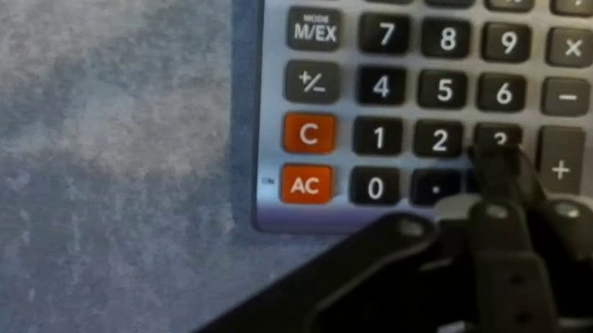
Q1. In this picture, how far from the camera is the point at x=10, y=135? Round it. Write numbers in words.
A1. Eighteen centimetres.

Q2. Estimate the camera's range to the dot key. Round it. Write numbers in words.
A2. Seventeen centimetres.

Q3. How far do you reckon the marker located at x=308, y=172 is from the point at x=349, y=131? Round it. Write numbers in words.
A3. Not in this picture.

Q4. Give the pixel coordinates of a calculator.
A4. x=422, y=62

